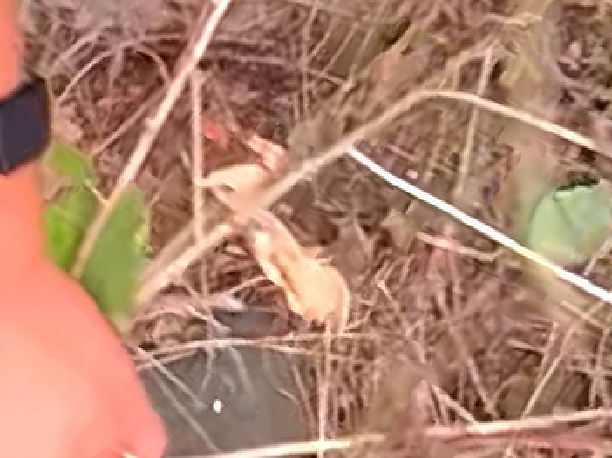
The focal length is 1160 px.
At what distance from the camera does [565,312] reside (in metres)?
0.945

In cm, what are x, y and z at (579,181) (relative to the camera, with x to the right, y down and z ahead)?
(22.6, -4.1, 99.8)

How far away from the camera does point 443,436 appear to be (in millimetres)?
878

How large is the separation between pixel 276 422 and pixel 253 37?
32.5 centimetres

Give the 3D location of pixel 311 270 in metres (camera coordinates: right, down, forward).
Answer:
(0.002, 0.019, 0.541)

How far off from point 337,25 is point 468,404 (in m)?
0.330

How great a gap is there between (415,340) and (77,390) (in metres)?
0.565

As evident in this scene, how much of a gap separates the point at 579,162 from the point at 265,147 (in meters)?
0.543

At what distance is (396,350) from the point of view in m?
0.928

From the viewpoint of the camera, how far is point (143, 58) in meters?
0.996

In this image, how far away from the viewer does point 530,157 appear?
1.002 m

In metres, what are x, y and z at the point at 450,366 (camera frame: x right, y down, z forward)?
(0.110, 0.106, 0.933)

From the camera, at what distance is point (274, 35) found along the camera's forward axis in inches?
39.08

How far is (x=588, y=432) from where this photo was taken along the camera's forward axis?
89.4cm

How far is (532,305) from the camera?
0.953 meters

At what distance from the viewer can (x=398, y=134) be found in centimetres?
99.8
